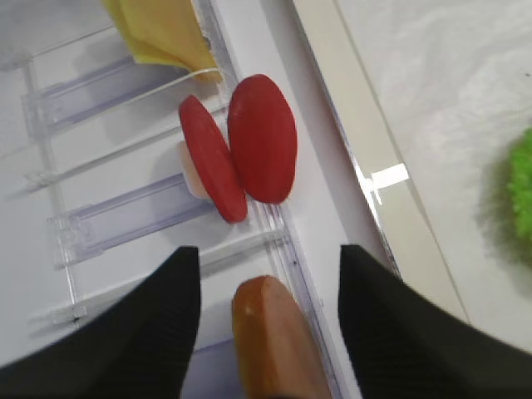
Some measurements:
How would you describe where the red tomato slice at (205,143) is, relative to the fingers, on all three gripper axes? Round it. Answer: 4 cm left; 0 cm up; 13 cm forward
